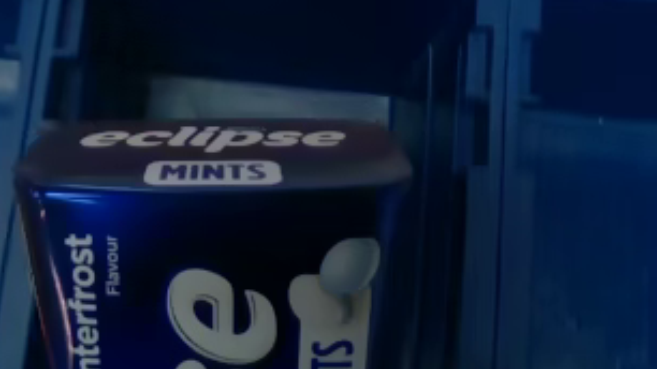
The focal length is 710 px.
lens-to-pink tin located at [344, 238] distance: Not in this picture
distance camera to the dark blue mint tin located at [220, 327]: 6 centimetres
